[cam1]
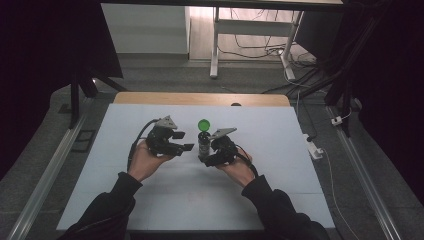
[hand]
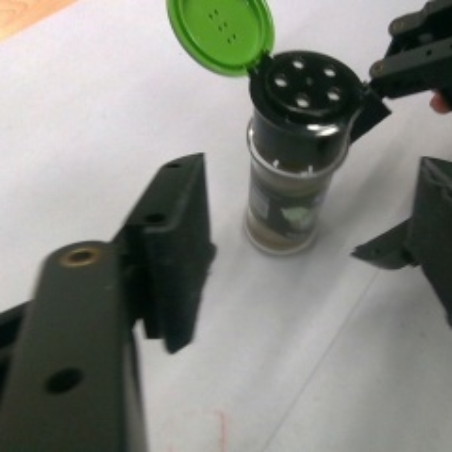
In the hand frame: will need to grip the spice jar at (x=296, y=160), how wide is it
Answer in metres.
Probably around 0.038 m.

